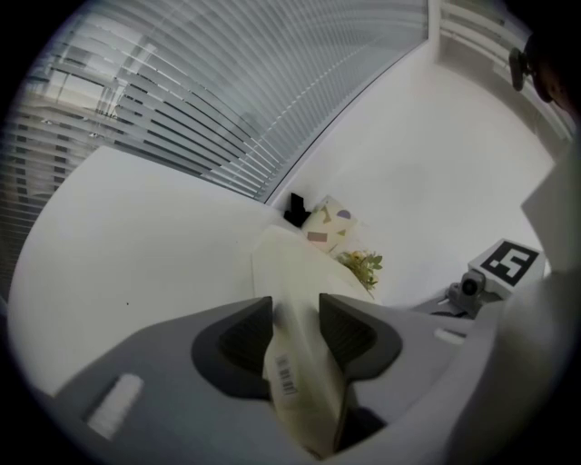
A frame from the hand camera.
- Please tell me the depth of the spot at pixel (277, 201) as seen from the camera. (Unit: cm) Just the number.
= 54.1
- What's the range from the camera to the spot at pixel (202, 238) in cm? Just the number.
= 16.3
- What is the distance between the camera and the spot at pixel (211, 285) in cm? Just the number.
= 12.2
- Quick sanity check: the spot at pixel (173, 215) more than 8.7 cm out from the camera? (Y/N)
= Y
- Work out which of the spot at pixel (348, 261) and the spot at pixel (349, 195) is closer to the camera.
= spot at pixel (348, 261)
